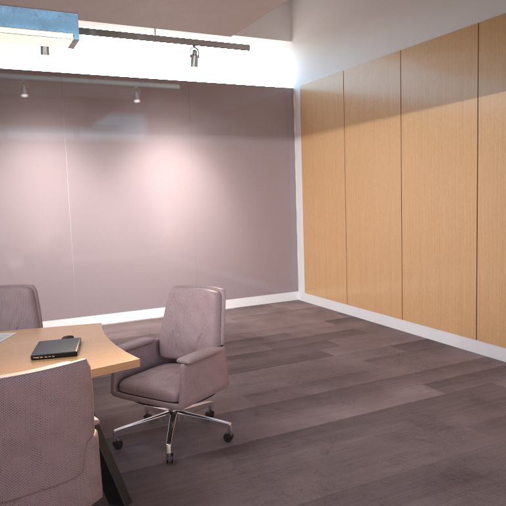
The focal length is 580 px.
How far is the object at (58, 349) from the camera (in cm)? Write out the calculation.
Opposite edges: (33, 350), (80, 346)
Physical size ~ 25.6 cm
Size in pixels = sqrt((80 - 33)**2 + (350 - 346)**2) = 47 px
Distance = focal length * physical size / size in pixels = 580 * 25.6 / 47 = 315.9 cm
